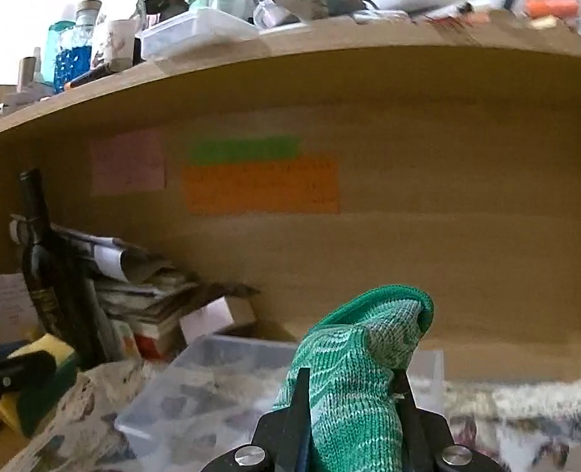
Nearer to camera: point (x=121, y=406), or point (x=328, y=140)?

I'd say point (x=121, y=406).

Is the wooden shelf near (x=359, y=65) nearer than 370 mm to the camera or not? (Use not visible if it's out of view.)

Yes.

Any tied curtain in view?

No.

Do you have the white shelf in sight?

No.

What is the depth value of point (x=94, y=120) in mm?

About 388 mm.

